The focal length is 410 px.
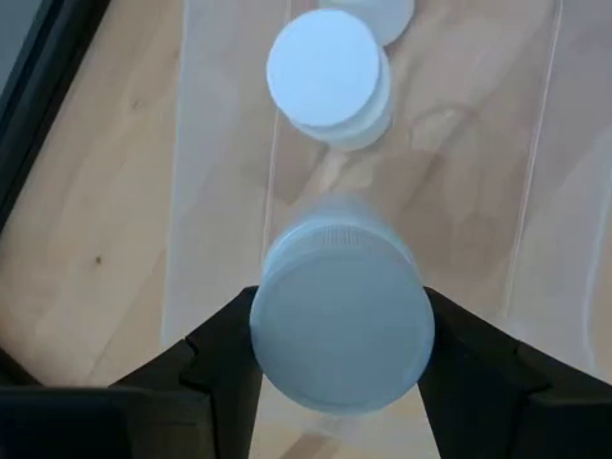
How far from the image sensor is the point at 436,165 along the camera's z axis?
19.9 centimetres

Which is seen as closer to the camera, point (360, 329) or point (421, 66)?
point (360, 329)

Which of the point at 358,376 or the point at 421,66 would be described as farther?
the point at 421,66

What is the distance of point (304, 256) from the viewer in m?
0.086

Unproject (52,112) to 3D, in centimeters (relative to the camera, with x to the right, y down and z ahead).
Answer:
(-14.6, -6.7, 22.9)

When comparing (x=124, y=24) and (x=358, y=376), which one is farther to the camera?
(x=124, y=24)

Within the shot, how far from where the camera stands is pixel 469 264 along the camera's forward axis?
0.200 meters

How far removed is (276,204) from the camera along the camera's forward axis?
21.5cm

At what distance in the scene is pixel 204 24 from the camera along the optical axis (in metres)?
0.212

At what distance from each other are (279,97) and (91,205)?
15.3 centimetres

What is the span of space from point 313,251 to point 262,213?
0.133 m

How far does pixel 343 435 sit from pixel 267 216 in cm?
12.5

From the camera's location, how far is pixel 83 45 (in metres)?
0.221

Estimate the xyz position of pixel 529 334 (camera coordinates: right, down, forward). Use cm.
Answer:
(10.5, 5.0, 19.8)

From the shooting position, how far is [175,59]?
8.50 inches

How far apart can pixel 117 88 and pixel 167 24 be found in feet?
0.145

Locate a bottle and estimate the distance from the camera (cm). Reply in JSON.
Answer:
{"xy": [343, 318], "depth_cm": 8.7}

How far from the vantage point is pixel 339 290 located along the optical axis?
0.283 feet
